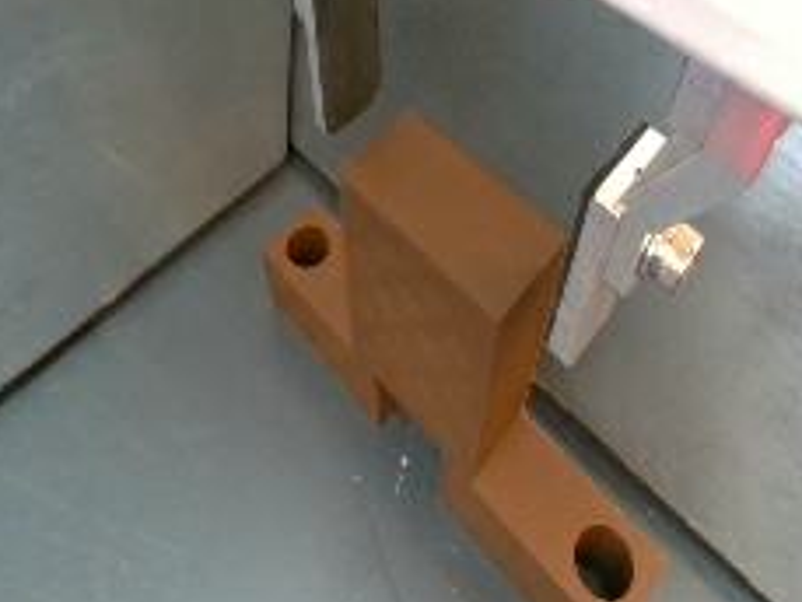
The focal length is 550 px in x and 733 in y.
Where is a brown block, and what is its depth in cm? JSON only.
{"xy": [453, 274], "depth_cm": 14.2}
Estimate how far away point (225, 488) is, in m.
0.22
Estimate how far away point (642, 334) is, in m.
0.22
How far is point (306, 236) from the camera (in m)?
0.25
